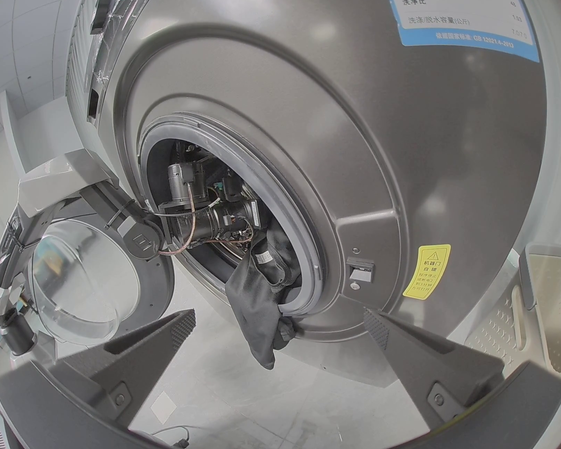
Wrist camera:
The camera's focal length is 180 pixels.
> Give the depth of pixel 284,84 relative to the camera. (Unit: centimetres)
about 7.9 cm
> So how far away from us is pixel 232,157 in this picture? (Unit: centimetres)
about 12.7 cm
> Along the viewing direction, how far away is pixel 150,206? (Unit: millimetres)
about 314 mm
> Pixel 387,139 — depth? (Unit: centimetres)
about 7.1 cm
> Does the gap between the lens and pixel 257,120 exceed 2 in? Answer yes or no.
yes
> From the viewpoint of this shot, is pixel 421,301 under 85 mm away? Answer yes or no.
no
